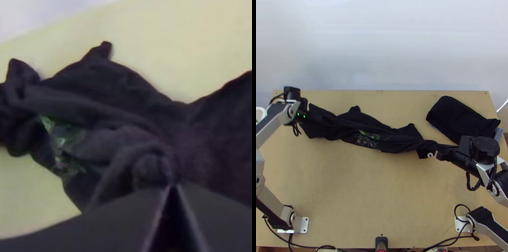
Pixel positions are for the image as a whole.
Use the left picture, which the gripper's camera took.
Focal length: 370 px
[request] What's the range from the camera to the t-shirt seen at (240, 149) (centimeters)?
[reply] 30.0
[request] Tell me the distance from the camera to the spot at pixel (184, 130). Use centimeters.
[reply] 35.6
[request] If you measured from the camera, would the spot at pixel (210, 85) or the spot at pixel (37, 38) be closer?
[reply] spot at pixel (210, 85)
